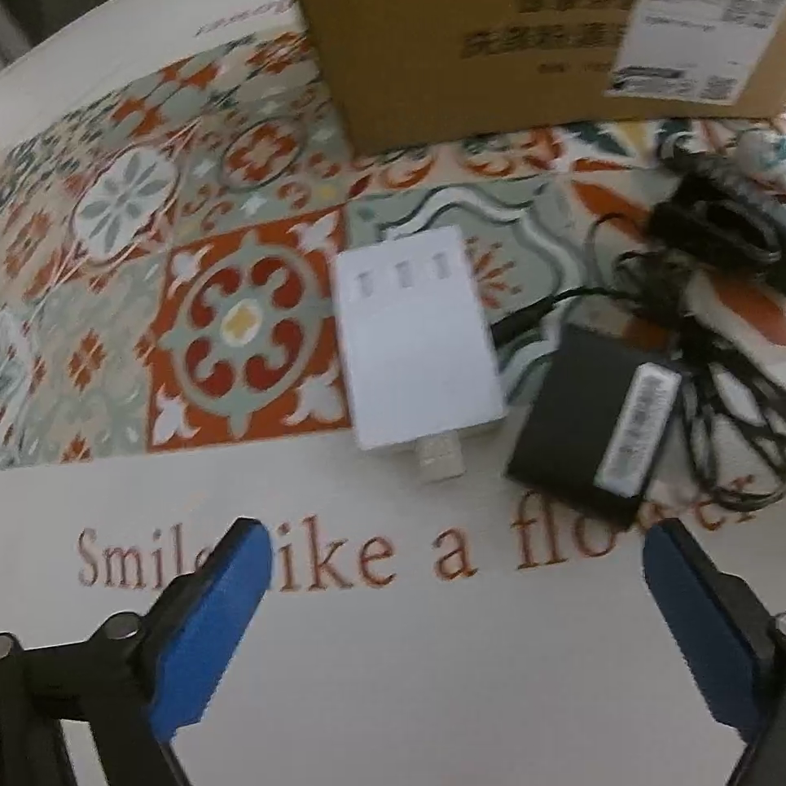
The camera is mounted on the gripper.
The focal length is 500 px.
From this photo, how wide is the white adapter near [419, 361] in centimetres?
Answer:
5.0
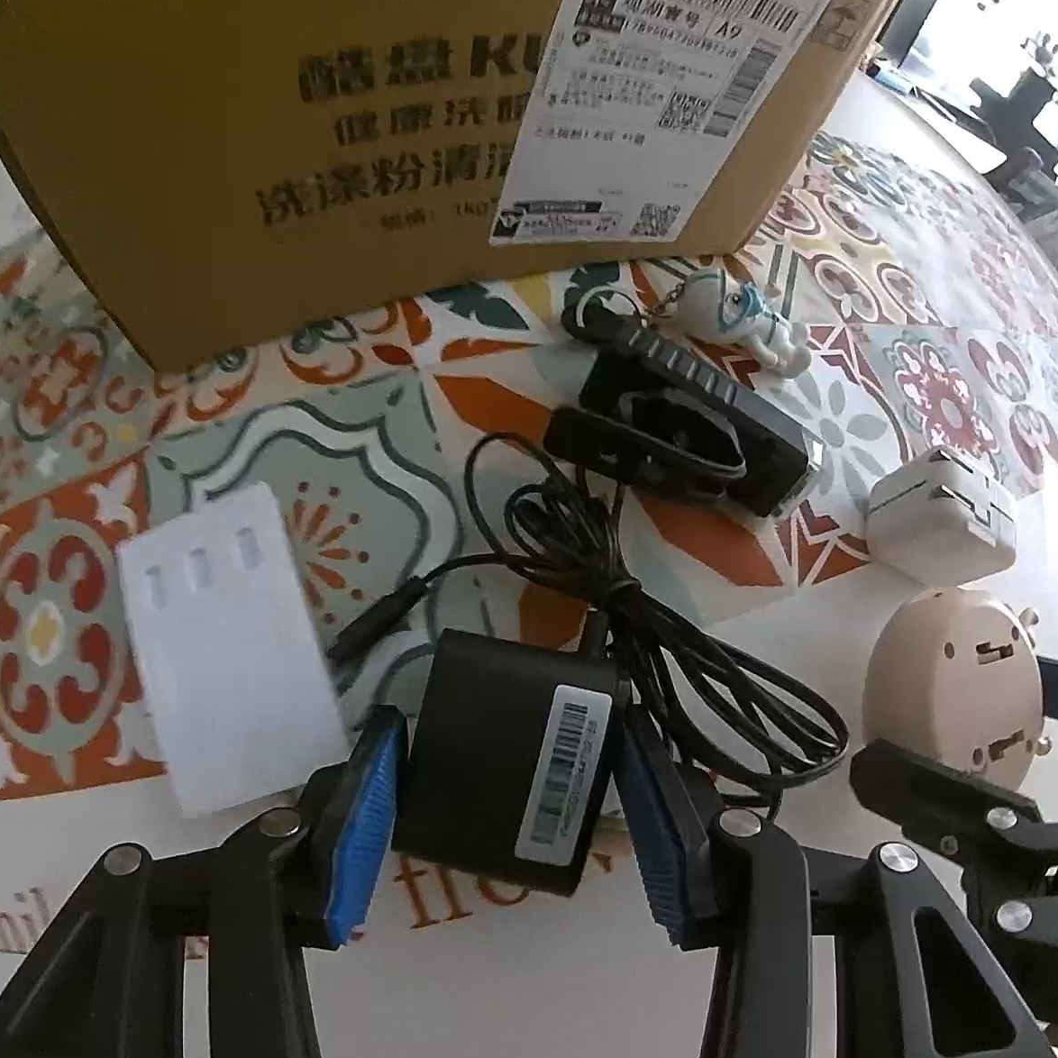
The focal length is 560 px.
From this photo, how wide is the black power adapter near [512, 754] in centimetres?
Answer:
3.9
